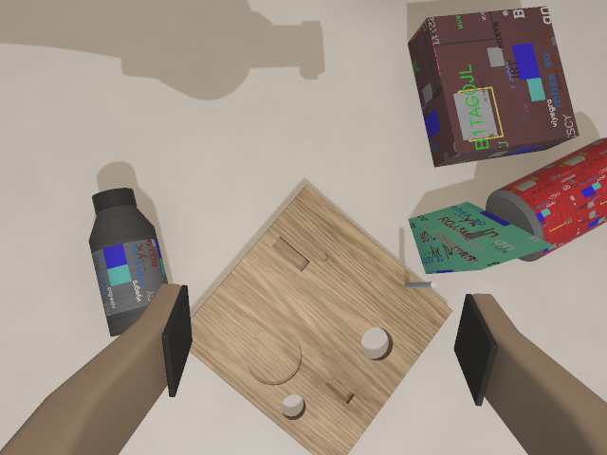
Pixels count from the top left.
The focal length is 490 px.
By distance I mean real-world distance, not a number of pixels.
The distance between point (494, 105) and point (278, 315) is 9.8 inches.
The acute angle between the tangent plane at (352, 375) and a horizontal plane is 0°.
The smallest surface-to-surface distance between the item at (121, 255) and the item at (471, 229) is 8.2 inches.
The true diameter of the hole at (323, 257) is 0.3 inches.
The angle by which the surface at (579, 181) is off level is 22°.
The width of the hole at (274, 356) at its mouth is 1.7 inches.
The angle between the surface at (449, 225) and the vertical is 28°.
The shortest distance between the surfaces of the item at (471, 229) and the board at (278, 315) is 0.5 inches.
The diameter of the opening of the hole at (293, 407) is 0.8 inches.
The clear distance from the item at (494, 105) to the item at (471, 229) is 1.4 inches.
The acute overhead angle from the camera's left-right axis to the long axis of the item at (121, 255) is 75°.
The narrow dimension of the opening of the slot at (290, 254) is 0.4 inches.
